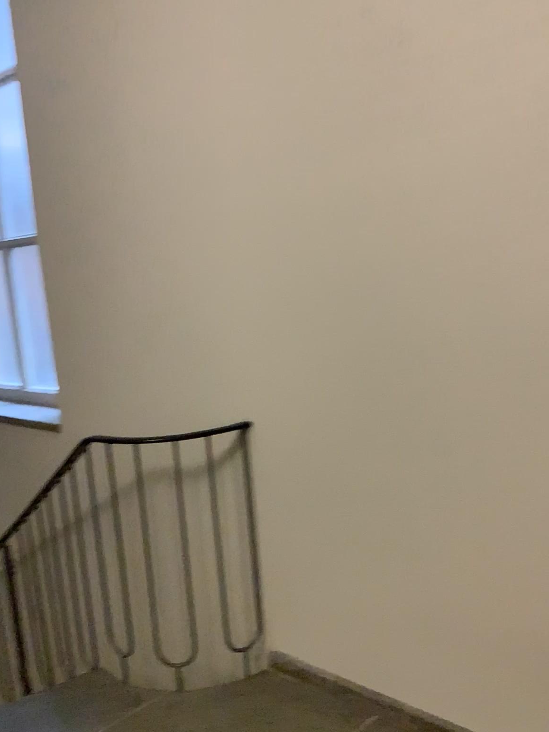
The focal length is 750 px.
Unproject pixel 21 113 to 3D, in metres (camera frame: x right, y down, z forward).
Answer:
(-1.15, -1.15, 3.47)

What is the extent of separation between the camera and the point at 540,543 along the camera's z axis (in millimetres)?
1943

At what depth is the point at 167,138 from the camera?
2.75 m

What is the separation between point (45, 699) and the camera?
2.63 metres

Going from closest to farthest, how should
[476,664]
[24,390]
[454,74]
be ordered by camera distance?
[454,74] < [476,664] < [24,390]

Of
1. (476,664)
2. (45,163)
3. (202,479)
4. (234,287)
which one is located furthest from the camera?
(45,163)

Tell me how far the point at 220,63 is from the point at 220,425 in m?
1.25

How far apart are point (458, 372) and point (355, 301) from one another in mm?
395

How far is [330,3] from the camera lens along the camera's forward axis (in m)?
2.16

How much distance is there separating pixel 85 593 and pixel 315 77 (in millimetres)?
2567

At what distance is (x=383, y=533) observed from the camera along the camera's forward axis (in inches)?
91.2

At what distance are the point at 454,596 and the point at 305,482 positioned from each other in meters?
0.62

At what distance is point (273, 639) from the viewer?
9.06ft

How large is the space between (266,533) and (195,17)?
179 centimetres

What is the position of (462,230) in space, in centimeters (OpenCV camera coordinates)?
(49, -35, 197)

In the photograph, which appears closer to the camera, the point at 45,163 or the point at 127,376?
the point at 127,376

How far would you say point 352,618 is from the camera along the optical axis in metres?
2.46

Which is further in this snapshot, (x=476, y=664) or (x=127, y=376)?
(x=127, y=376)

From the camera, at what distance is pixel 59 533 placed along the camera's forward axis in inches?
142

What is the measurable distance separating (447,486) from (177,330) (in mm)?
1242

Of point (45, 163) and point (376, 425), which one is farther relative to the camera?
point (45, 163)

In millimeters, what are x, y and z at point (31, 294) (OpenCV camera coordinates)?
(-1366, -401, 4285)

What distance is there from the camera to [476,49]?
1861mm
